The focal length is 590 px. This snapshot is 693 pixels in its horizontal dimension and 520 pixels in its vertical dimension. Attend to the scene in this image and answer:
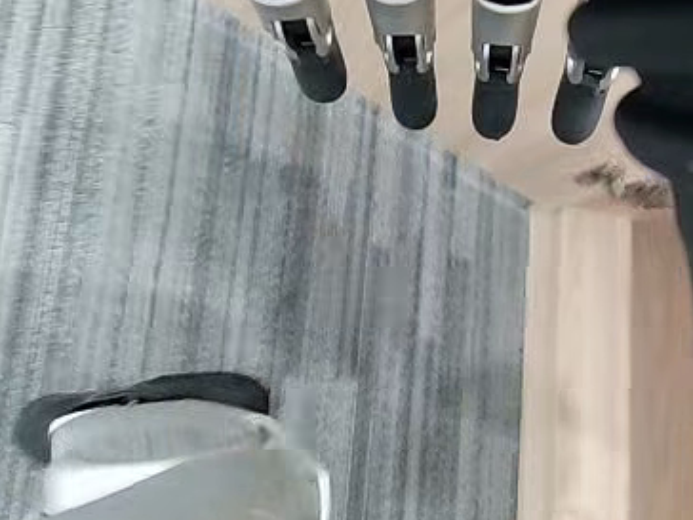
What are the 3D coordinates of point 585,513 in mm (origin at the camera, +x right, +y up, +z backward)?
(255, -273, -603)

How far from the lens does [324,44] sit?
159mm

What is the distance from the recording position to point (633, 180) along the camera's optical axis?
537 mm

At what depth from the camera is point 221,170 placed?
1.959 feet

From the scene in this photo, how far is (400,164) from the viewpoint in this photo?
2.166 ft

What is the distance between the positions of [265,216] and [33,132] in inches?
7.75

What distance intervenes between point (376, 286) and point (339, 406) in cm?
12.8

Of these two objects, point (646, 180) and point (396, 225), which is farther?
point (396, 225)

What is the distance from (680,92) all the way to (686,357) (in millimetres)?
744

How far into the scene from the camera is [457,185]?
0.681 metres

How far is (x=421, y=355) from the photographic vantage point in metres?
0.638

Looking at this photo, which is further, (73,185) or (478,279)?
(478,279)

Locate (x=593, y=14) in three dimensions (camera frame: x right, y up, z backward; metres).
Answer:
(0.027, 0.027, -0.062)

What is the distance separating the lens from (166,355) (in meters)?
0.558

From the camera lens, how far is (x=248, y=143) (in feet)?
1.997

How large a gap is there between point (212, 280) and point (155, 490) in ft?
1.280

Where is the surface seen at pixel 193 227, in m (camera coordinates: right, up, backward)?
(-0.138, 0.030, -0.582)

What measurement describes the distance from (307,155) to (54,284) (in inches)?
9.89

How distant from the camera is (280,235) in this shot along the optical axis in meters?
0.607

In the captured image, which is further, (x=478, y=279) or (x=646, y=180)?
(x=478, y=279)

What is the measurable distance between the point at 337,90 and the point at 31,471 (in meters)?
0.465
